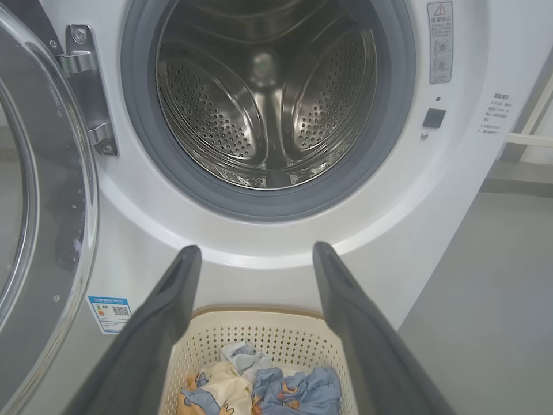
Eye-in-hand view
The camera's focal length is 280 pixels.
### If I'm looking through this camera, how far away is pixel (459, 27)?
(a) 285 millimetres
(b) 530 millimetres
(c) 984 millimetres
(a)

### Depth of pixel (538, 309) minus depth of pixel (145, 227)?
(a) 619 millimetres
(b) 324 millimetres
(b)

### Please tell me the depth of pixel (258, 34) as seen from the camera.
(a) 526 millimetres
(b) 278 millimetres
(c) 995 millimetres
(a)

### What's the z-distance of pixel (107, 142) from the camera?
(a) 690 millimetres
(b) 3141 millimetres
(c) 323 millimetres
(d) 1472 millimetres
(c)

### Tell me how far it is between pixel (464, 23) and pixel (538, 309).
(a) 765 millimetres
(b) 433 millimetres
(a)

